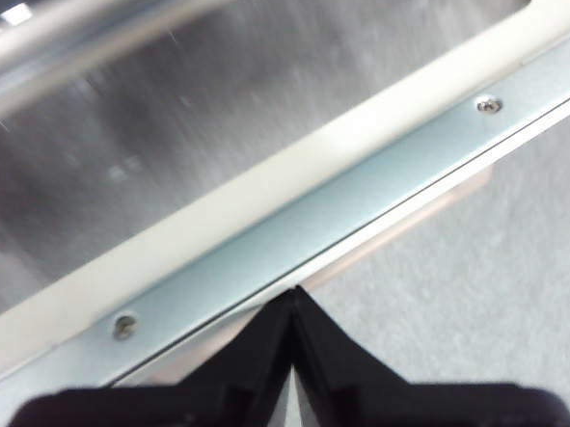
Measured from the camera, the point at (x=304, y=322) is 10.4 centimetres away.
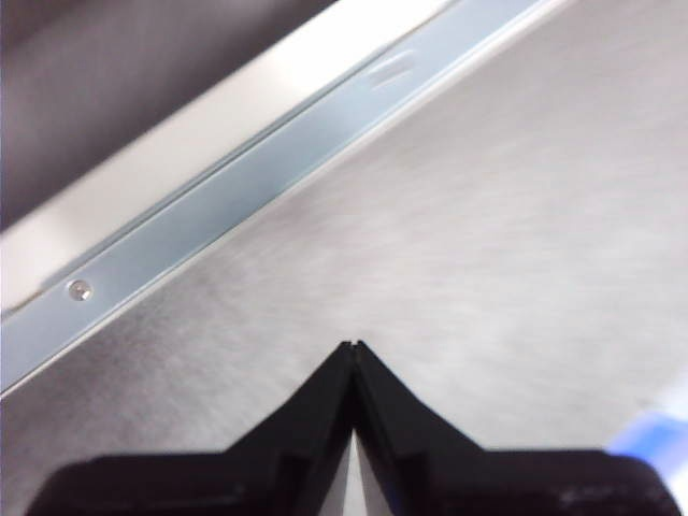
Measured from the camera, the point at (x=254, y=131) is 16.0 centimetres away.
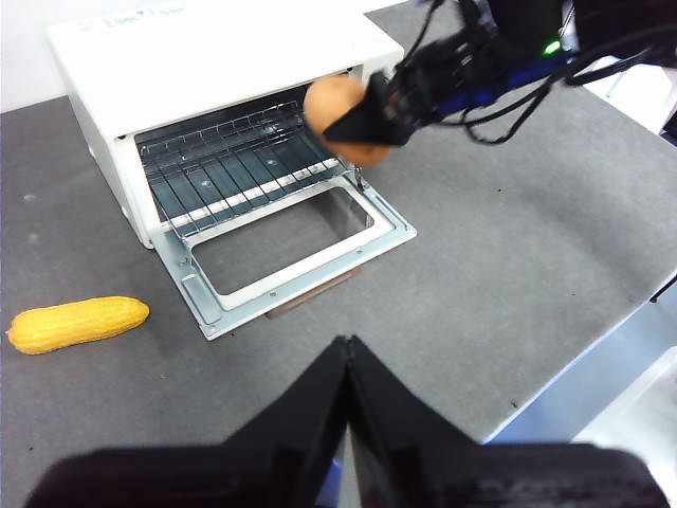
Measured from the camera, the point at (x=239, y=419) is 50.2 centimetres away.
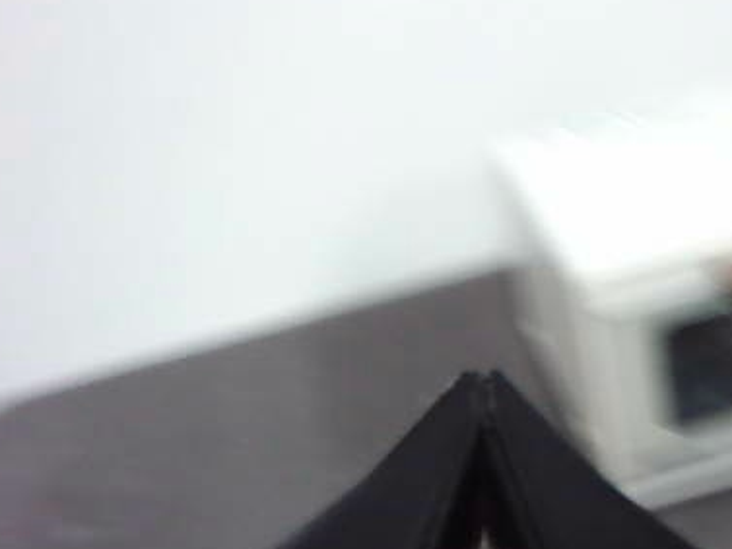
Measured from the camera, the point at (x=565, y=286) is 50.6 centimetres away.
